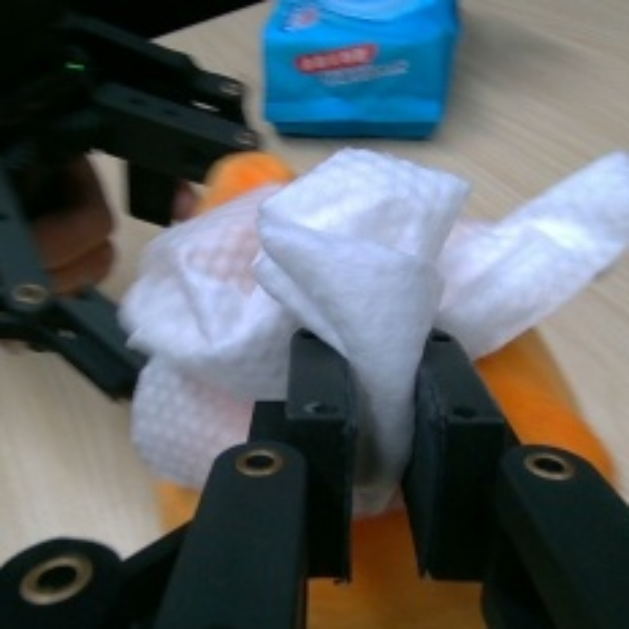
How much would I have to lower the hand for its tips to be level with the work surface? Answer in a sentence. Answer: I'd estimate 122 mm.
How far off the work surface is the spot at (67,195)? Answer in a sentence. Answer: It's 97 mm up.
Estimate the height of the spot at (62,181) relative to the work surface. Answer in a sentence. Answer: It's 102 mm up.
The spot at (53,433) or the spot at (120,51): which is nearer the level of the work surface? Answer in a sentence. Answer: It's the spot at (53,433).
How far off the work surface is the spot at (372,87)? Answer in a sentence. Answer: It's 37 mm up.
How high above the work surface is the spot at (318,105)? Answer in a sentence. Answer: It's 27 mm up.
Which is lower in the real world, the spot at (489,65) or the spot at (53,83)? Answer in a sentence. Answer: It's the spot at (489,65).
